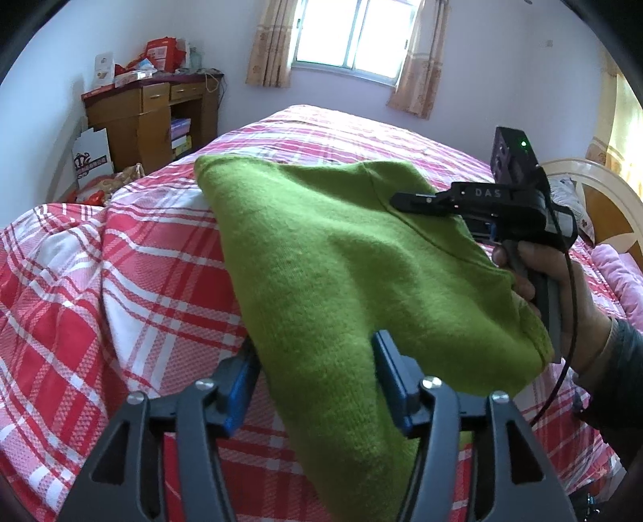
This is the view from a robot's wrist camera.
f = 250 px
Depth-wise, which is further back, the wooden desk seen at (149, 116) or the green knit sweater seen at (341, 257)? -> The wooden desk.
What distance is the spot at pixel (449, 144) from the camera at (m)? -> About 1.778 m.
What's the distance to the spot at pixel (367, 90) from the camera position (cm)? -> About 161.2 cm.
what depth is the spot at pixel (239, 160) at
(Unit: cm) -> About 17.7 cm.
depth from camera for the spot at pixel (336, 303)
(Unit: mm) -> About 96 mm.
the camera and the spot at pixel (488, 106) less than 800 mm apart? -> No.
